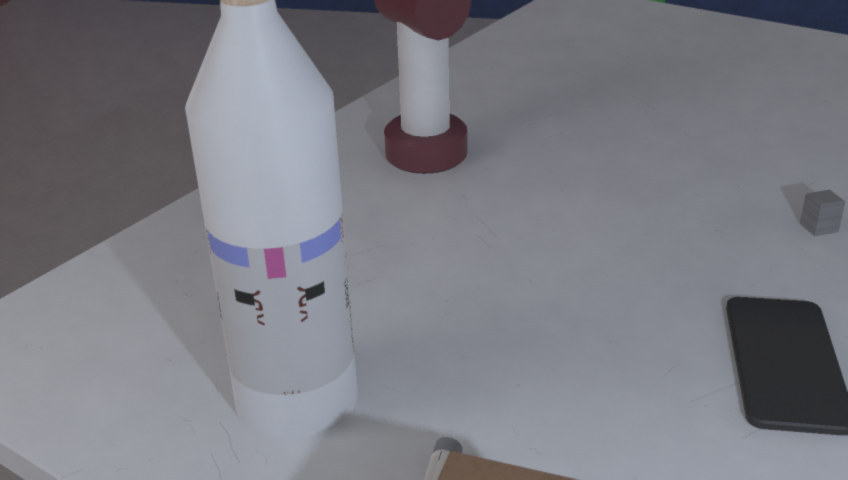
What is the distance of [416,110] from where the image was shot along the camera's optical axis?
0.981m

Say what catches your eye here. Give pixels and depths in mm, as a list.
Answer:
- block (822, 212): 866 mm

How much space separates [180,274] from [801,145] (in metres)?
0.643

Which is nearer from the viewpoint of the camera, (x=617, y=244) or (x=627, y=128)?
(x=617, y=244)

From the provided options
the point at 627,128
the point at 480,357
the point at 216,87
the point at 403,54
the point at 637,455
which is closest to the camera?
the point at 216,87

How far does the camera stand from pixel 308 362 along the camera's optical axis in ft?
2.121

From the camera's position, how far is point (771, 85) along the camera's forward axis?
1.166 metres

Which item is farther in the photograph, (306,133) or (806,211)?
(806,211)

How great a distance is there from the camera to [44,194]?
2.446 m

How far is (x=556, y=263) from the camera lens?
85.4cm

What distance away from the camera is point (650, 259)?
2.807 feet

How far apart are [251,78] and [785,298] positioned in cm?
48.2

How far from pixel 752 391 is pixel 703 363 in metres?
0.049

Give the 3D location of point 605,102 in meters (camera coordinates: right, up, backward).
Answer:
(0.209, 0.158, -1.137)

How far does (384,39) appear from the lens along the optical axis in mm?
3303

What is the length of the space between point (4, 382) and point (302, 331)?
0.861 ft

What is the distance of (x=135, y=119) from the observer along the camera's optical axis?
2.811m

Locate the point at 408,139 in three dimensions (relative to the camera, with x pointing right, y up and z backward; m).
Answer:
(-0.016, 0.101, -0.990)
